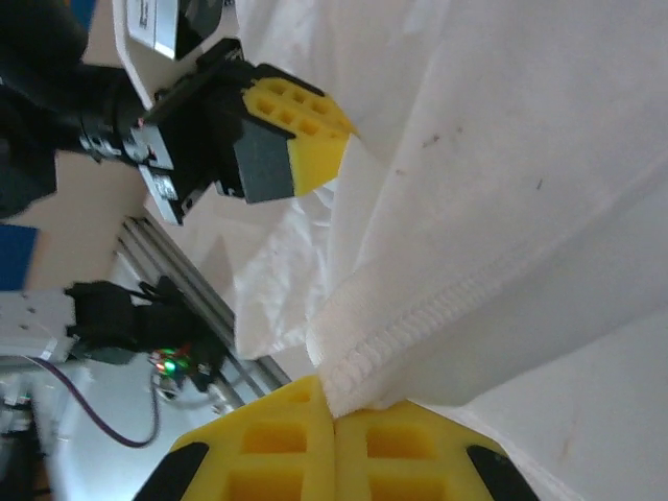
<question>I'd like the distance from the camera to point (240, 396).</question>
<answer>45.4 cm</answer>
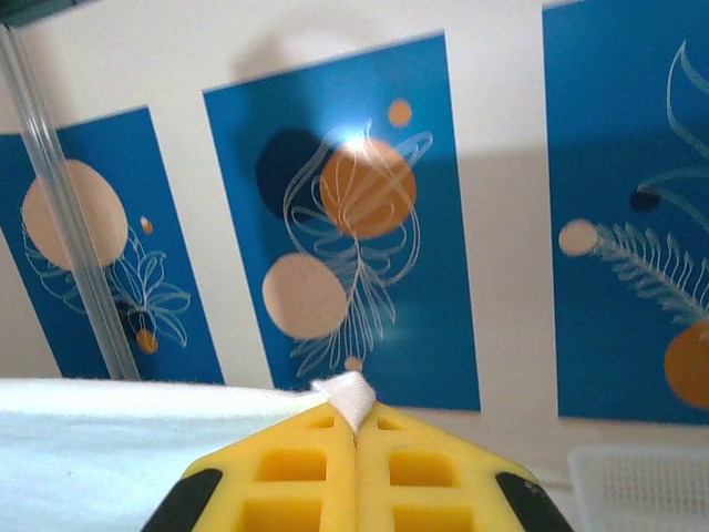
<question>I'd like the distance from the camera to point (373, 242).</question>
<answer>72.7 cm</answer>
